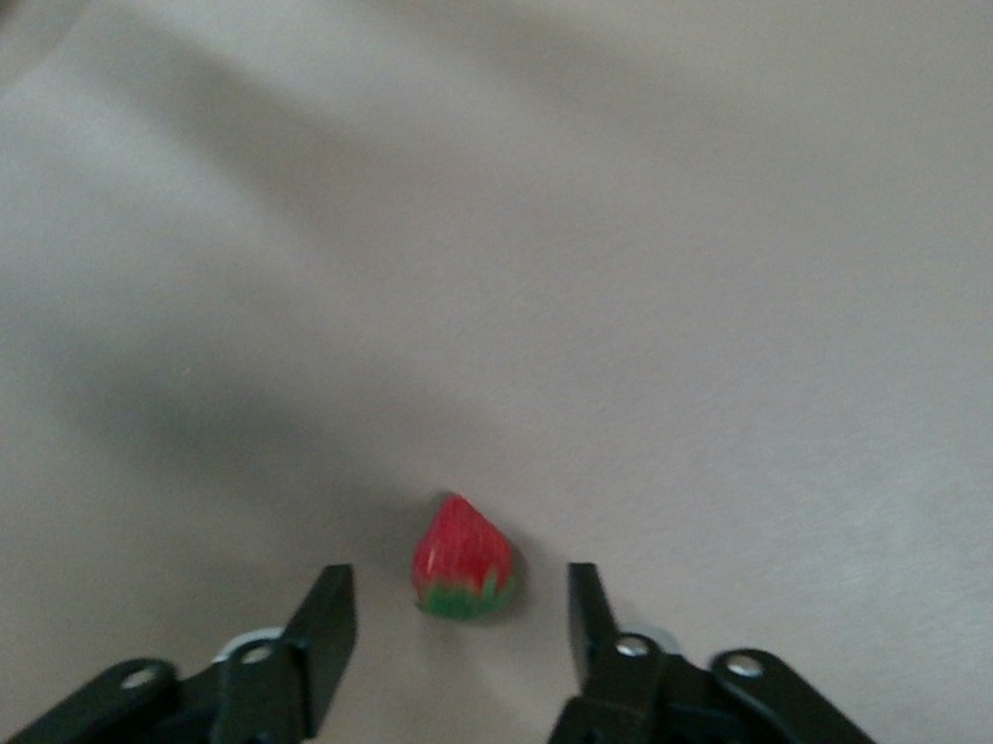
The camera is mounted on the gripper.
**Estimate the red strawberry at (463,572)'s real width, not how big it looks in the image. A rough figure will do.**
34 mm

